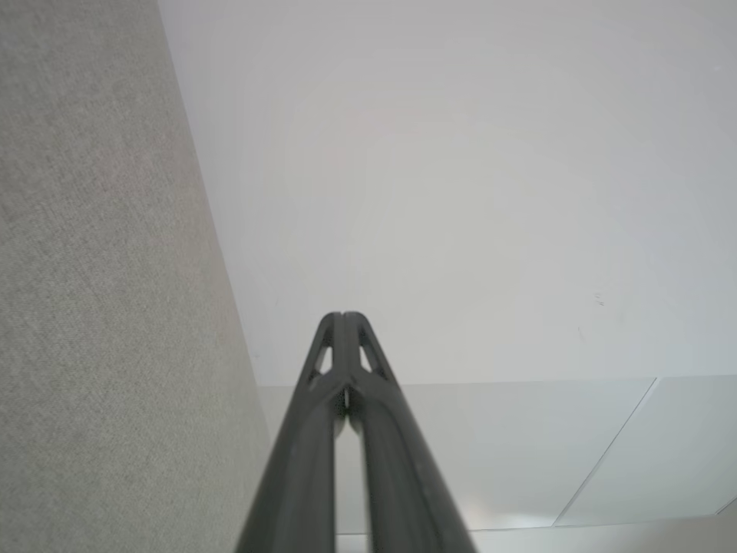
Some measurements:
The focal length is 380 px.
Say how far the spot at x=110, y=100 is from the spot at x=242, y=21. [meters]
0.294 m
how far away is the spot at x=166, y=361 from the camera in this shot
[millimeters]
270 mm
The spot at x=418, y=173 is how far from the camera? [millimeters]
542 mm
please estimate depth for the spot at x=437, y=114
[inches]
19.6 in
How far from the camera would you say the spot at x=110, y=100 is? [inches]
8.4 in
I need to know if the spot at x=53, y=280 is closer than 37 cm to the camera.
yes
